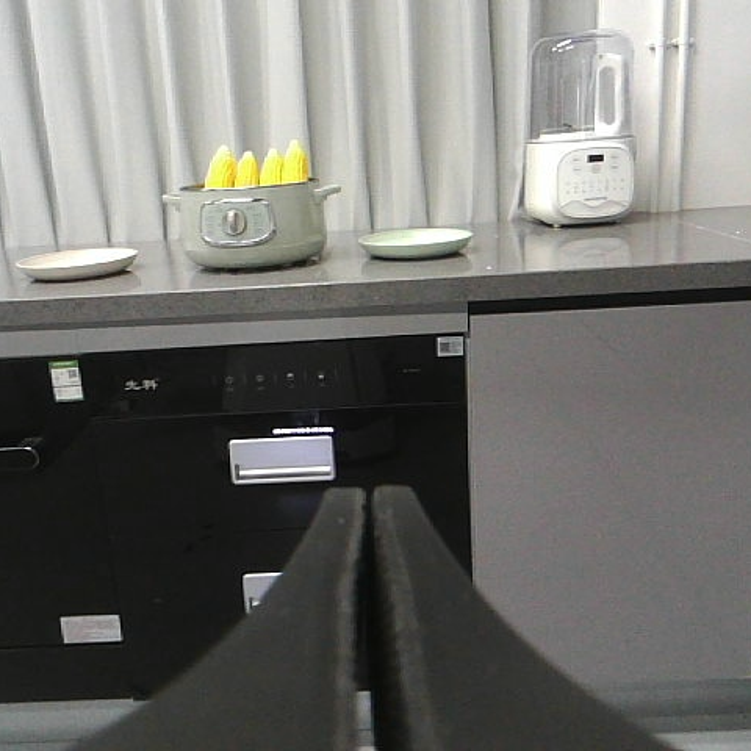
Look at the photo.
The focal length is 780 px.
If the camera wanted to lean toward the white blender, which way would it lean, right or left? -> Right.
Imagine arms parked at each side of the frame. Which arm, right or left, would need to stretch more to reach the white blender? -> Left.
